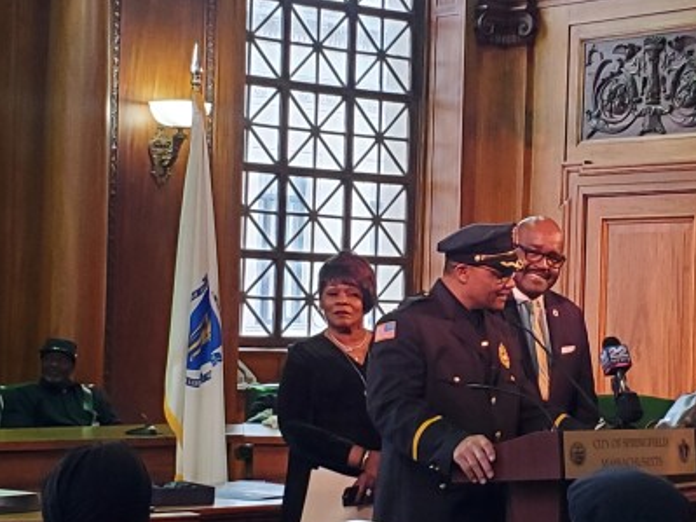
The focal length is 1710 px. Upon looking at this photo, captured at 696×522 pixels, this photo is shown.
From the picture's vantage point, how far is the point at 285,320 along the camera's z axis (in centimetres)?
1080

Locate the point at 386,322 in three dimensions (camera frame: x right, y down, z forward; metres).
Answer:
(0.10, 0.16, 4.53)

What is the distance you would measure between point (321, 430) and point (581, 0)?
657cm

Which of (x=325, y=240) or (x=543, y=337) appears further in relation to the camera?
(x=325, y=240)

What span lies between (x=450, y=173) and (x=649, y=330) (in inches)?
68.3

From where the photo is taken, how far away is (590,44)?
11.1 metres

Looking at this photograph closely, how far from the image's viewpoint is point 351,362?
17.5 ft

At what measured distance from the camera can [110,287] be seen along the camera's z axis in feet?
29.9

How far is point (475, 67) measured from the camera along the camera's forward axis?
11.4 metres

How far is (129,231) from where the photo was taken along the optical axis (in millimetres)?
9190

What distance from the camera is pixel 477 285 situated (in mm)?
4496

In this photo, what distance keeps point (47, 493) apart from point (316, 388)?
8.36 ft

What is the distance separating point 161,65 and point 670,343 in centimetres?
357

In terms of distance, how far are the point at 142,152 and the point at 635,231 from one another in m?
3.32

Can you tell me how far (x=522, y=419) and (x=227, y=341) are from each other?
5169 millimetres

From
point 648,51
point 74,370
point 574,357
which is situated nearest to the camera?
point 574,357

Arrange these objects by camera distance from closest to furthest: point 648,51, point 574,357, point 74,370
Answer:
point 574,357
point 74,370
point 648,51

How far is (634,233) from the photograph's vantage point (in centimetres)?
1076

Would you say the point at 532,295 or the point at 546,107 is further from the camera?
the point at 546,107

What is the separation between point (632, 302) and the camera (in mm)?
10737

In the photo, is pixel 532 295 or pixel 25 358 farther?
pixel 25 358

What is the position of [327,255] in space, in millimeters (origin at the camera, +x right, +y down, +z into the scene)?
(-134, -33, 10992)

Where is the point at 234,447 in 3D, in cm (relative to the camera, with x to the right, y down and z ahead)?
(-50, 82, 749)
